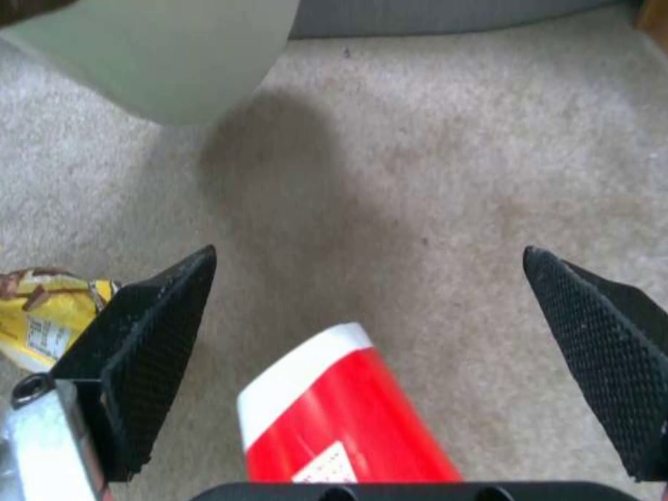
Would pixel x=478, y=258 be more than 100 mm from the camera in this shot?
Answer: Yes.
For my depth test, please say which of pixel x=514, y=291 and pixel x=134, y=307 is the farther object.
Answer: Pixel x=514, y=291.
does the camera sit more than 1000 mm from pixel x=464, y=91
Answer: No.
